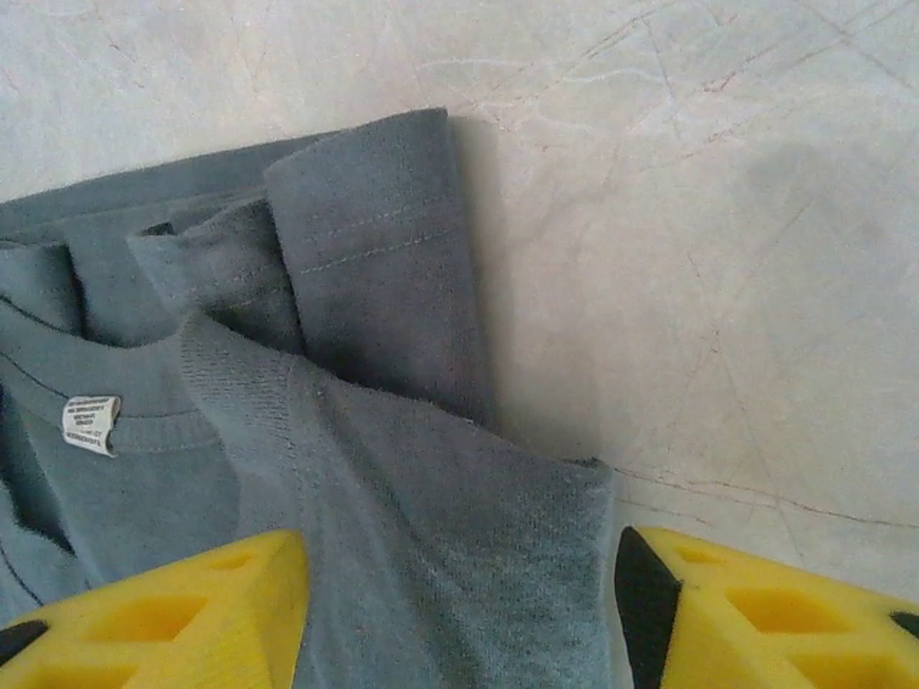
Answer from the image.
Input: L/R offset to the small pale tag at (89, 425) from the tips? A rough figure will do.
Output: Roughly 12 cm left for the small pale tag at (89, 425).
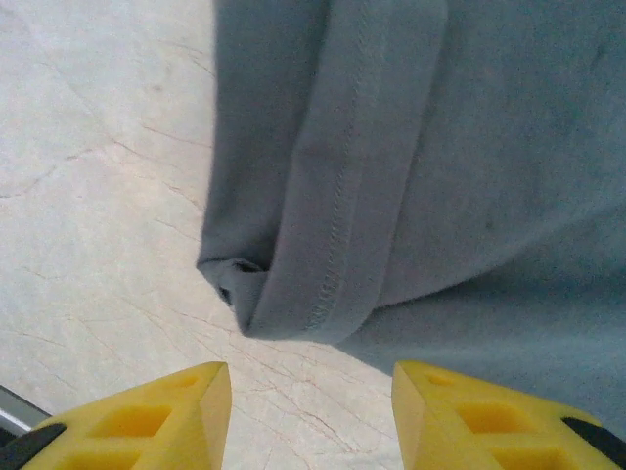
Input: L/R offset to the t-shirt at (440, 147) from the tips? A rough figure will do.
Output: Roughly 4 cm right for the t-shirt at (440, 147).
